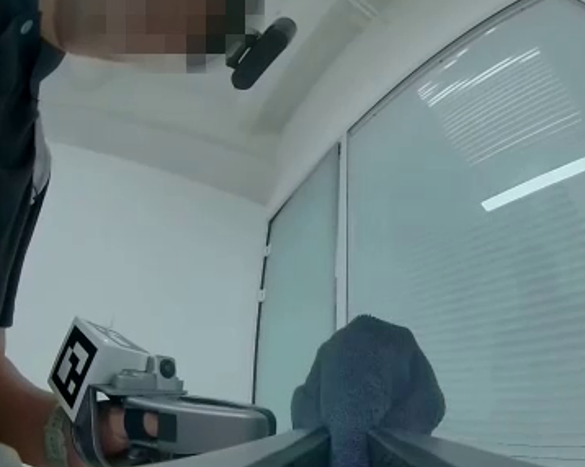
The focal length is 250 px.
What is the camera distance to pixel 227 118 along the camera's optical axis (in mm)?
2361

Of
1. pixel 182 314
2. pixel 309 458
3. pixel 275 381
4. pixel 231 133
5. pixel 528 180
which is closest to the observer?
pixel 309 458

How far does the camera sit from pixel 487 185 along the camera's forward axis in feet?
1.569

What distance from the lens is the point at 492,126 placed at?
51.4cm

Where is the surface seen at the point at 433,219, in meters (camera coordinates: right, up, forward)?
(0.364, 0.052, 0.592)

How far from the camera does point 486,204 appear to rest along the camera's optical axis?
1.529ft

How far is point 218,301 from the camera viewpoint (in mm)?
1559

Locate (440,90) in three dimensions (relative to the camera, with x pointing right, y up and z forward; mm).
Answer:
(469, 524, 744)

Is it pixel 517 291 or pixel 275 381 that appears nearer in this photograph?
pixel 517 291

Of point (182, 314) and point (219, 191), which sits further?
point (219, 191)

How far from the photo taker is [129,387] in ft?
0.502

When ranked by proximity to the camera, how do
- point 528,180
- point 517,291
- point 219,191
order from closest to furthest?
point 517,291 → point 528,180 → point 219,191

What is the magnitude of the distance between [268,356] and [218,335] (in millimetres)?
377

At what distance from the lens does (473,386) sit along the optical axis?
33.4cm

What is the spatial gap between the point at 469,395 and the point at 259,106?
2.558 metres

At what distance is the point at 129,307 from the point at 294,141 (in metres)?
1.601

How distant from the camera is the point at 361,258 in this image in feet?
2.664

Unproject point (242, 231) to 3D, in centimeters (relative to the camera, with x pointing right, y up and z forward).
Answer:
(-36.4, 2.3, 187.3)

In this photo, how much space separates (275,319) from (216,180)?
1.205m

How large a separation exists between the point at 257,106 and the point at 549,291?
98.69 inches

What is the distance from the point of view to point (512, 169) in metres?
0.431

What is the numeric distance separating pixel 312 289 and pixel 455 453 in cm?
100.5

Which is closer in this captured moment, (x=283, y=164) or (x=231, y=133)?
(x=283, y=164)
